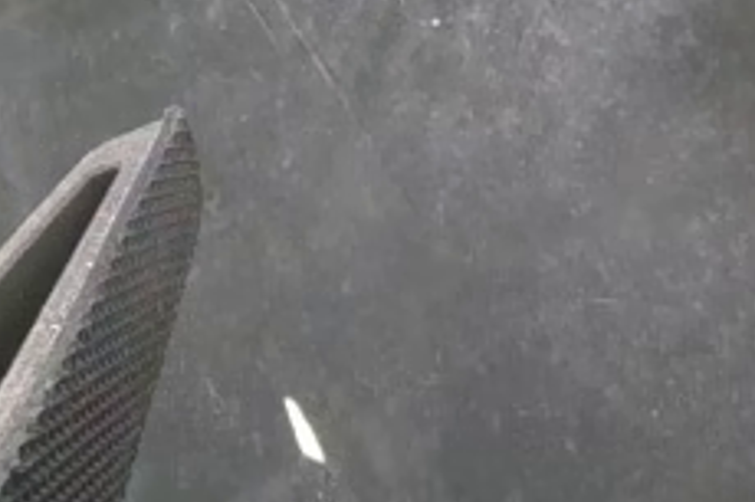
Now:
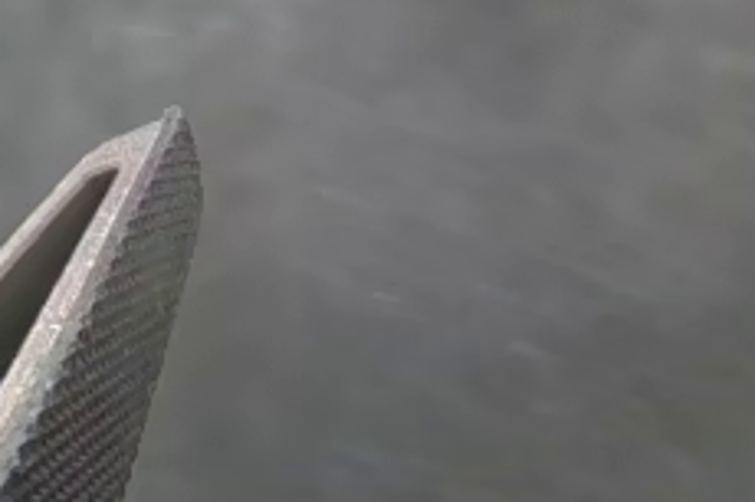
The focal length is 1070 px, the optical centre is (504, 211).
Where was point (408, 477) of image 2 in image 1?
out of view
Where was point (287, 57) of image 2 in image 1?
[580, 159]
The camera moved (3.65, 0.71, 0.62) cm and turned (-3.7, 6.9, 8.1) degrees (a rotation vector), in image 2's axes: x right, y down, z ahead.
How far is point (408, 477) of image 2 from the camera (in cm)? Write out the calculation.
Match in image 1: out of view, so can't triangulate
Estimated depth ≈ 22.5 cm
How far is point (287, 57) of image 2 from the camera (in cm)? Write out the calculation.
Match in image 1: (580, 159)
Lens distortion: small
Corrected for the turn = (580, 159) rotated by (3.7, -6.9, -8.1) degrees = (438, 89)
Disparity in x = 438 - 287 = 151 px
Pixels from centre = 438 - 504 = -66 px
Depth = (focal length × move right - pixels from centre × move ahead) / disparity = (1070 × 3.65 - (-66) × 0.62) / 151 = (3905.5 - (-40.92)) / 151 = 3946.42 / 151 = 26.1 cm
